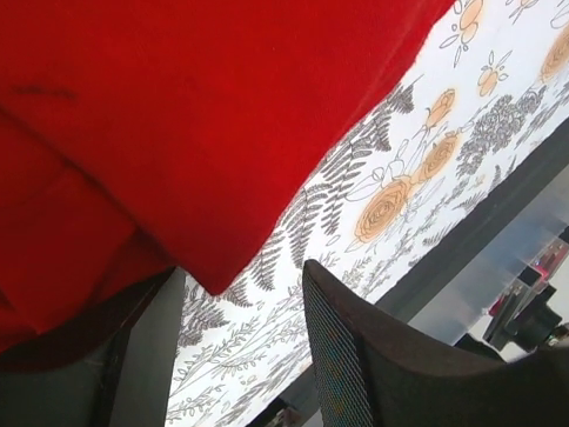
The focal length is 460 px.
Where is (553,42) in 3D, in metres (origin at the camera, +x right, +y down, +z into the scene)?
(0.144, -0.092, 0.259)

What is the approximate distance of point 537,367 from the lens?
0.04m

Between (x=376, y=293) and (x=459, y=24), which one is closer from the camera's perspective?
(x=459, y=24)

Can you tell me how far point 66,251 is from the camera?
0.11 metres

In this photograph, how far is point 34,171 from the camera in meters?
0.09

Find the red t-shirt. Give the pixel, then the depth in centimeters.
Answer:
[113,79], 7.9 centimeters

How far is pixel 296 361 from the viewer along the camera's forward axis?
30.2cm

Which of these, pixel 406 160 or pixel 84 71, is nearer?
pixel 84 71

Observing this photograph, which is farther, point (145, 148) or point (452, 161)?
point (452, 161)

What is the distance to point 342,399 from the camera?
0.277 ft

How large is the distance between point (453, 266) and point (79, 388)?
0.41m

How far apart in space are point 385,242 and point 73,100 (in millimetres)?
220

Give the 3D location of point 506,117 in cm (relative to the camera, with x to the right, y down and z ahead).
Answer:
(12.9, -5.7, 28.1)

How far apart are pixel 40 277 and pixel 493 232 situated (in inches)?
17.00

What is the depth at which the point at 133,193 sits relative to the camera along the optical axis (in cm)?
9.7

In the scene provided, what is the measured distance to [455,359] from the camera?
72mm

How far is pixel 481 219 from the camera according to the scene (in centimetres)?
39.2
